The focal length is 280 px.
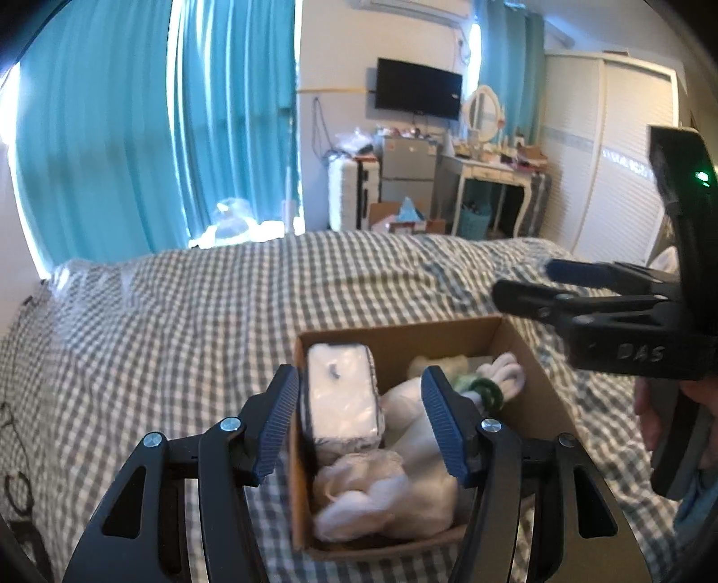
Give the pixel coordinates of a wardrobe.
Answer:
(615, 157)

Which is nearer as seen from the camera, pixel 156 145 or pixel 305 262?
pixel 305 262

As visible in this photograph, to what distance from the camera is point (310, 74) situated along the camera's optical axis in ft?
4.78

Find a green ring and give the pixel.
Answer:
(489,381)

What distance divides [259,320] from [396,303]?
200 mm

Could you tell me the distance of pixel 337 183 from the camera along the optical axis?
1714 mm

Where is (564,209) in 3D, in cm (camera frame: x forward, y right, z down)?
(184.8, 186.2, -83.1)

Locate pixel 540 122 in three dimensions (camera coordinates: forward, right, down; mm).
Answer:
(1768, 1759, -1709)

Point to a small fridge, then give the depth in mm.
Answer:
(409, 171), 1711 mm

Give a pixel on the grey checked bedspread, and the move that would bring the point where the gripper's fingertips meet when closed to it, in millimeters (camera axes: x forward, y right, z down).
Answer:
(180, 323), offset (221, -261, -3)

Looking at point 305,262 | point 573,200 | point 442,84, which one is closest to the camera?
point 305,262

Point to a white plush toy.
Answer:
(386, 498)

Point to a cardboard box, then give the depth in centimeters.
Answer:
[530, 359], 22.3 centimeters

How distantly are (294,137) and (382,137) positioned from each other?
705mm

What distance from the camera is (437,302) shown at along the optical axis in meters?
0.41

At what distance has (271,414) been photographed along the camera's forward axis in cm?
8.5

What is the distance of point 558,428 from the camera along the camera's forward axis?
170 mm

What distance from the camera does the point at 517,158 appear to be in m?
1.80

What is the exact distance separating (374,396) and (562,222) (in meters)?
2.65

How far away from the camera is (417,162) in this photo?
5.532 feet

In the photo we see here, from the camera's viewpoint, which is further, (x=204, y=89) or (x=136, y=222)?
(x=204, y=89)

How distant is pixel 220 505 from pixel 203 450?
0.02 m

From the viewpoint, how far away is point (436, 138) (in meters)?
1.89
